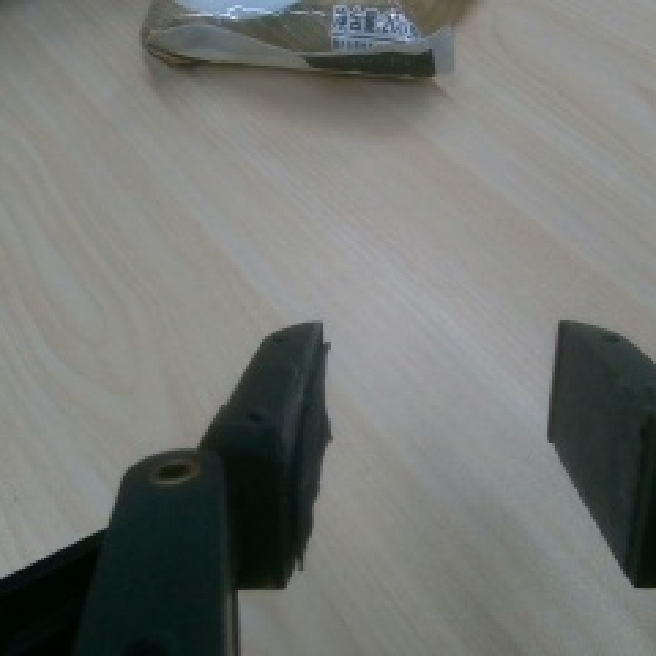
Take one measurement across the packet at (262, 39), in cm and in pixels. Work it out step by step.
Physical size ≈ 12.4 cm
Opposite edges: (143, 39), (449, 39)
Size in pixels = 449 - 143 = 306 px
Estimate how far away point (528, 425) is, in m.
0.158
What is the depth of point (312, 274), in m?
0.189
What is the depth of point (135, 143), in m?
0.228
